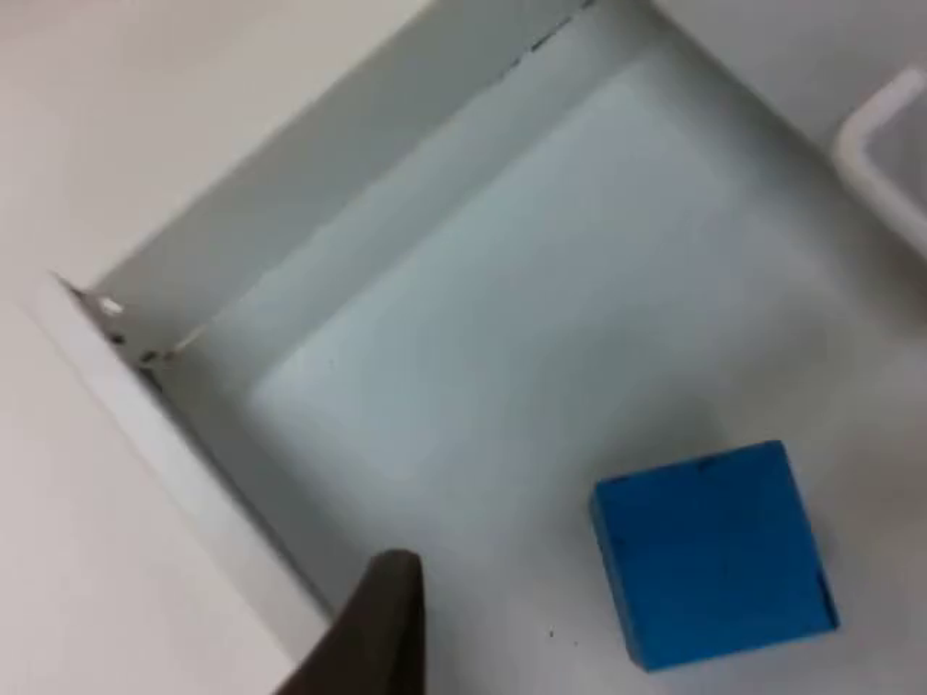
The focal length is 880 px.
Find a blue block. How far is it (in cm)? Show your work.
Pixel: (710, 553)
Opposite edges: (689, 460), (735, 650)
Size in pixels = sqrt((735 - 689)**2 + (650 - 460)**2) = 195 px
Real size ~ 4.7 cm
Distance = focal length * real size / size in pixels = 880 * 4.7 / 195 = 21.2 cm
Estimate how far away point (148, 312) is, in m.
0.284
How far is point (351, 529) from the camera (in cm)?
29.3
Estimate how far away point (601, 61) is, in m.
0.311
